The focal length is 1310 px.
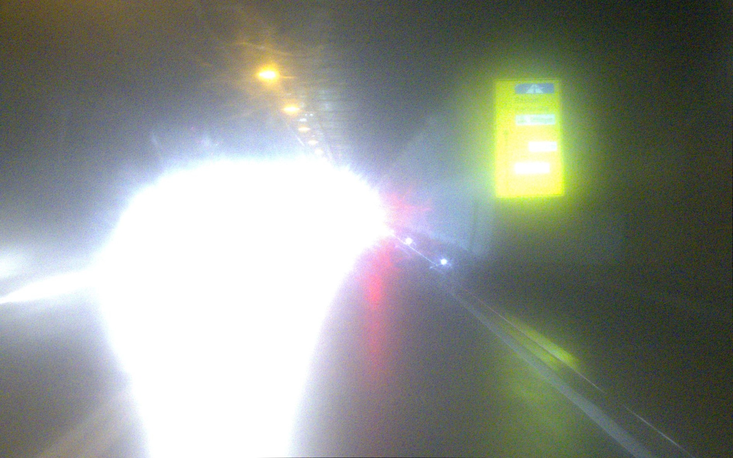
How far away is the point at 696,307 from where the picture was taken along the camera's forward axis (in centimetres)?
3253

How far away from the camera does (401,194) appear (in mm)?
33268

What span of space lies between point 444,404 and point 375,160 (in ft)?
20.9

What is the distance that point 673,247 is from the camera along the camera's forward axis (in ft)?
107

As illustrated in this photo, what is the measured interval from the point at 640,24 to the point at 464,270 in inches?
295

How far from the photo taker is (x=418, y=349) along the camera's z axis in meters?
33.3

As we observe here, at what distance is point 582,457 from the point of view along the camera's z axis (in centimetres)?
3275

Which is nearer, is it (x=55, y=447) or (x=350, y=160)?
(x=55, y=447)

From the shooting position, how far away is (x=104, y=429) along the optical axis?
29.5ft

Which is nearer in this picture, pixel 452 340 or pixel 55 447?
pixel 55 447

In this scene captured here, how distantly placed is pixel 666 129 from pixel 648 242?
9.34 ft

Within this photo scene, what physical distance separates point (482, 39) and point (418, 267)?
5.94 metres

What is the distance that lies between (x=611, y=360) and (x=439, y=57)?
875 cm

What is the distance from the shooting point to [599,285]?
32937 mm

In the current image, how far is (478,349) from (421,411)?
2.13 meters

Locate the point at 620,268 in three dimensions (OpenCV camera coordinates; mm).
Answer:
(6452, 1101, 32835)

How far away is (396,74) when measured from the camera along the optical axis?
33350mm

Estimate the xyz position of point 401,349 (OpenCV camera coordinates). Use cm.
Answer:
(96, 315, 3330)

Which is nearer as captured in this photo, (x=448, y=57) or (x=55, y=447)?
(x=55, y=447)

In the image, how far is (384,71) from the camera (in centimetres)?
3311

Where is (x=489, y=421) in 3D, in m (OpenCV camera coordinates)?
(3.16, 4.94, 33.02)
